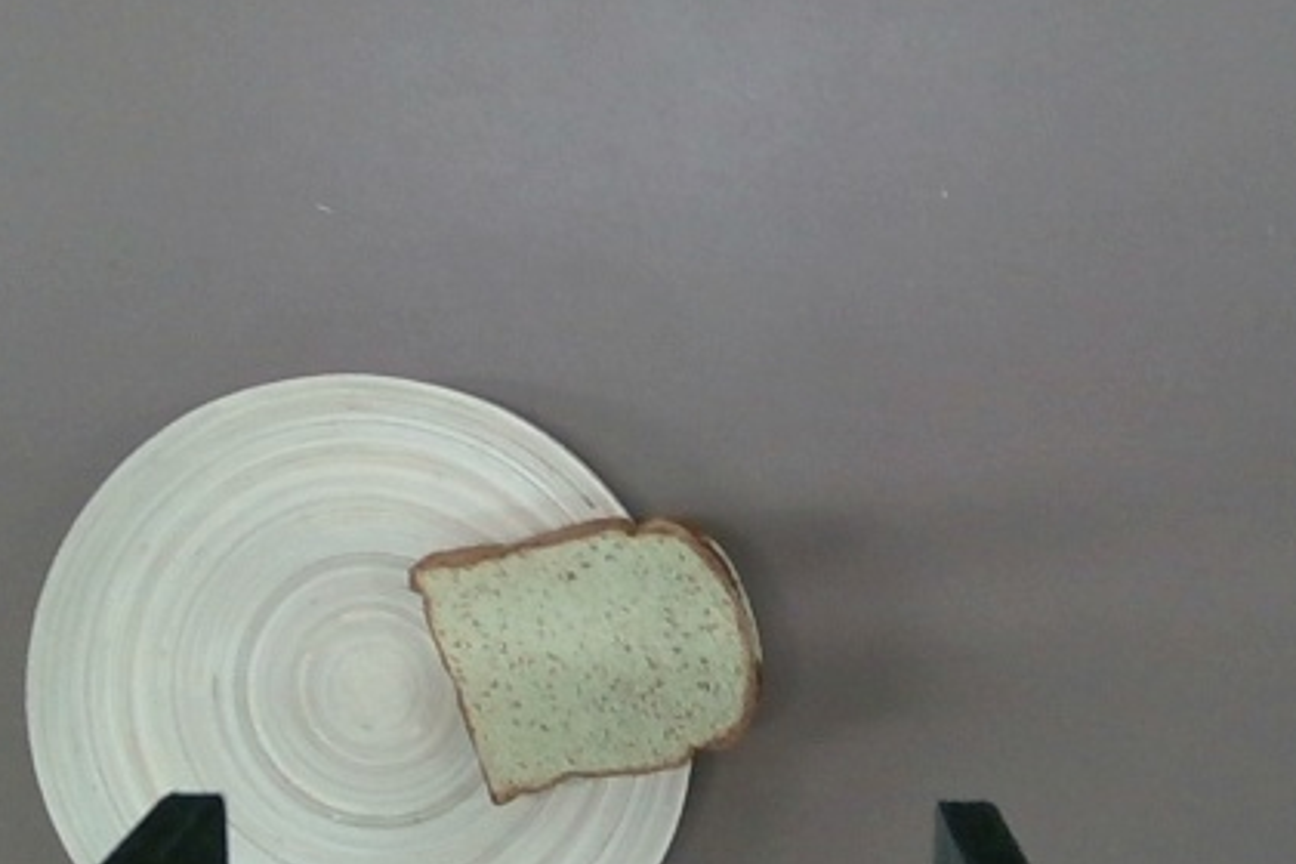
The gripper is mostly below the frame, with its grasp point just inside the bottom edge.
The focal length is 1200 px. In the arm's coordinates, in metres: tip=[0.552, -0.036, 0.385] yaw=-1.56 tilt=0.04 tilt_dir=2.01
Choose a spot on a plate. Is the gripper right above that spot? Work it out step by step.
Plate: at (229, 643)
Where the gripper would land: (673, 416)
Error right in the picture ≈ -0.208 m
Error up in the picture ≈ -0.103 m
Picture right, in the arm's axes = (cos(yaw), sin(yaw)) = (cos(-1.56), sin(-1.56)) = (0.011, -1.000)
Picture up, in the arm's axes = (-sin(yaw), cos(yaw)) = (1.000, 0.011)
Move = error right × picture right + error up × picture up = -0.208 × (0.011, -1.000) + (-0.103) × (1.000, 0.011) = (-0.105, 0.207) m
Goal = tip + move = (0.552, -0.036) + (-0.105, 0.207) = (0.447, 0.171) m
Distance to move = √((-0.105)² + 0.207²) = 0.232 m
Lined up (within 0.02 m)? 0.232 ≥ 0.02, so no
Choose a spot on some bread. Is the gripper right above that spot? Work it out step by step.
Bread: at (600, 643)
Where the gripper would land: (673, 416)
Error right in the picture ≈ -0.031 m
Error up in the picture ≈ -0.090 m
Picture right, in the arm's axes = (cos(yaw), sin(yaw)) = (cos(-1.56), sin(-1.56)) = (0.011, -1.000)
Picture up, in the arm's axes = (-sin(yaw), cos(yaw)) = (1.000, 0.011)
Move = error right × picture right + error up × picture up = -0.031 × (0.011, -1.000) + (-0.090) × (1.000, 0.011) = (-0.090, 0.030) m
Goal = tip + move = (0.552, -0.036) + (-0.090, 0.030) = (0.462, -0.006) m
Distance to move = √((-0.090)² + 0.030²) = 0.095 m
Lined up (within 0.02 m)? 0.095 ≥ 0.02, so no
